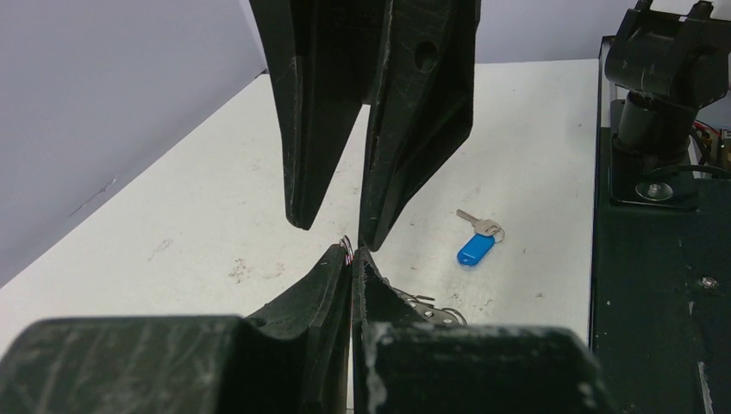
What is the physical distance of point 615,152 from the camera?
415 millimetres

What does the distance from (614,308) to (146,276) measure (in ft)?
1.636

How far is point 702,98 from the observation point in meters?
0.325

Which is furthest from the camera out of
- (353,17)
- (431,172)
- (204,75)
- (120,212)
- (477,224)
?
(204,75)

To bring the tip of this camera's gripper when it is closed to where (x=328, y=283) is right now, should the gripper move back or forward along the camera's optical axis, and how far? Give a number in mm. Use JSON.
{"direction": "back", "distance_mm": 47}

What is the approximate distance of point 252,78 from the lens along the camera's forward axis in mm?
935

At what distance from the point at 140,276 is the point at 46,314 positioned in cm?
12.0

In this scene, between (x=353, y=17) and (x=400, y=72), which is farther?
(x=353, y=17)

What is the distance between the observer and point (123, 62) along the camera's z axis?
2.156 feet

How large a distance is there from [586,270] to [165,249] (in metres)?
0.489

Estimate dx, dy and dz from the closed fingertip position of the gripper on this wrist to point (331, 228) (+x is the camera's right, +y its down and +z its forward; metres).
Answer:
(-0.033, 0.004, 0.295)

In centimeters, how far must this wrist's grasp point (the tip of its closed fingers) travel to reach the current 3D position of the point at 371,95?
8.3

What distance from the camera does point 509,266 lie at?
0.352m

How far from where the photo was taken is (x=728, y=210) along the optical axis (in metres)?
0.338

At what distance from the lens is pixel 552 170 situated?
0.433 m

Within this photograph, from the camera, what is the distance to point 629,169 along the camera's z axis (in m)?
0.395

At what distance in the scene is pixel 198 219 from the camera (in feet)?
1.718

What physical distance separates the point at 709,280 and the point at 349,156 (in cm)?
41.4

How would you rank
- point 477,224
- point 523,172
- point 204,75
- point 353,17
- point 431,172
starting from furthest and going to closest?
point 204,75 → point 523,172 → point 477,224 → point 431,172 → point 353,17

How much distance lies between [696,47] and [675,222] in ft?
0.497

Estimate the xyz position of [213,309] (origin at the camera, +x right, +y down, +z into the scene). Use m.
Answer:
(-0.160, 0.104, 0.397)

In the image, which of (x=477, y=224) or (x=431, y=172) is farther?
(x=477, y=224)

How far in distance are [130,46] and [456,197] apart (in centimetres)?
63.8

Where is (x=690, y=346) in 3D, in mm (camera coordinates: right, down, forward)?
(237, 97, 266)

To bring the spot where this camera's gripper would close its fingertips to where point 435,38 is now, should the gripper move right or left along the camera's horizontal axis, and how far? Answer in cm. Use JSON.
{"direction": "right", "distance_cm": 2.8}

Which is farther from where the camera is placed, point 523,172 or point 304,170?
point 523,172

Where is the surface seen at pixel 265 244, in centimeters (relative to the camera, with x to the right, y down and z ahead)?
(-11.8, 4.0, 45.3)
